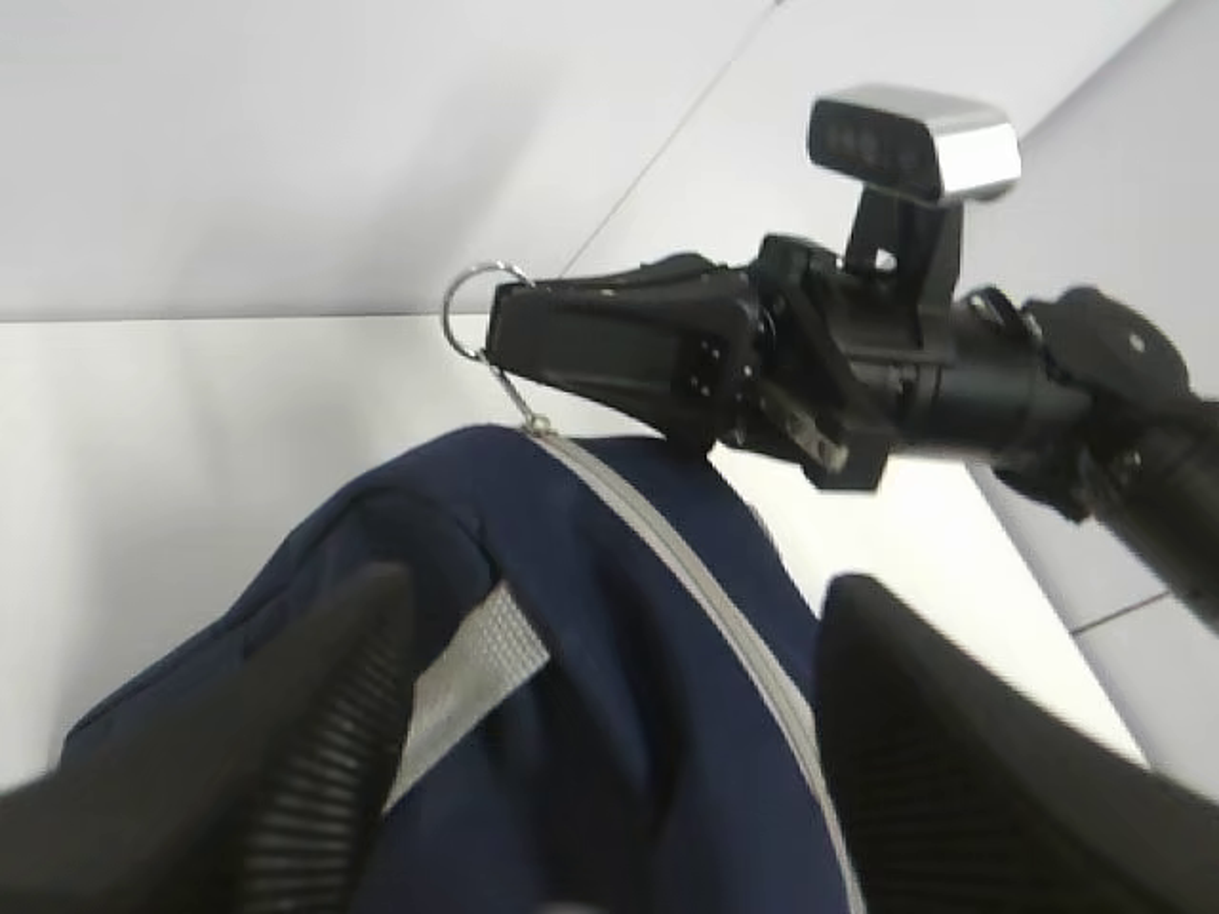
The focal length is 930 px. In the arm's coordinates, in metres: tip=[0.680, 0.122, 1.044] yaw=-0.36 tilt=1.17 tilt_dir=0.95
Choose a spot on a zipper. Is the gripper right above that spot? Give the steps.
Zipper: pixel (785, 703)
Where the gripper would land: below the picture
Gap right in the picture ≈ 0.081 m
Gap up in the picture ≈ 0.040 m
Picture right, in the arm's axes = (cos(yaw), sin(yaw)) = (cos(-0.36), sin(-0.36)) = (0.936, -0.352)
Picture up, in the arm's axes = (-sin(yaw), cos(yaw)) = (0.352, 0.936)
Move = gap right × picture right + gap up × picture up = 0.081 × (0.936, -0.352) + 0.040 × (0.352, 0.936) = (0.090, 0.009) m
New position = tip + move = (0.680, 0.122) + (0.090, 0.009) = (0.770, 0.131) m
Length of the move = √(0.090² + 0.009²) = 0.090 m
Lined up (within 0.02 m)? 0.090 ≥ 0.02, so no
